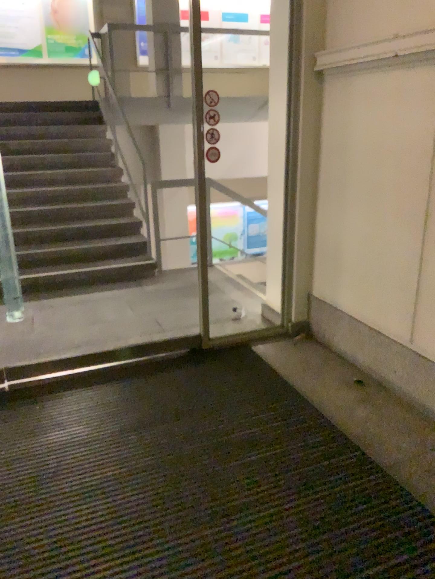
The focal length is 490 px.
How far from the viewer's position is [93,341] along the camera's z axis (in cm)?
346

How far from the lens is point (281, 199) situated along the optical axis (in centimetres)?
333

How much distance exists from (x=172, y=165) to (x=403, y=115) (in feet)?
9.66

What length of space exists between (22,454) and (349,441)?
1540mm

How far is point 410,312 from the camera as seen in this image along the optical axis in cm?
255

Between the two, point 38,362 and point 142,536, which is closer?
point 142,536

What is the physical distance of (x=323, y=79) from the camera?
9.70 ft

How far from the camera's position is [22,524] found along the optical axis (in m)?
1.88

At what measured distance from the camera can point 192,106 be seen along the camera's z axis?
9.34ft

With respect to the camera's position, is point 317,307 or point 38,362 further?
point 317,307

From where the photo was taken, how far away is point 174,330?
12.2 feet

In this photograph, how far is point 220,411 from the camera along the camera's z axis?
2598 mm

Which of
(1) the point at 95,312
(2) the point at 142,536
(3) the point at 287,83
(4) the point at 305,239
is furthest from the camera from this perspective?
(1) the point at 95,312

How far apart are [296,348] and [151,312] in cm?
132

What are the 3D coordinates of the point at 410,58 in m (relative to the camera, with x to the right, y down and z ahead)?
(0.91, -1.06, 2.30)

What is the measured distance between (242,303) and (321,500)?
2332mm

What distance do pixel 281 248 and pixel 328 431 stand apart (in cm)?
141

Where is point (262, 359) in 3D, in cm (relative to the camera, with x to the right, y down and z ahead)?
(30, 50, 316)

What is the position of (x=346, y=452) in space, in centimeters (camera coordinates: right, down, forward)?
(60, 78, 224)

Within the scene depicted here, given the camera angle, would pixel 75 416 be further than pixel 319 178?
No

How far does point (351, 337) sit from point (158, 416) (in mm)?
1302

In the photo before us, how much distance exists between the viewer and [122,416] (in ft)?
8.43

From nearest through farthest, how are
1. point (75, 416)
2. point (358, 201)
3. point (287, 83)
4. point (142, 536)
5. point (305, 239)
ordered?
point (142, 536) → point (75, 416) → point (358, 201) → point (287, 83) → point (305, 239)
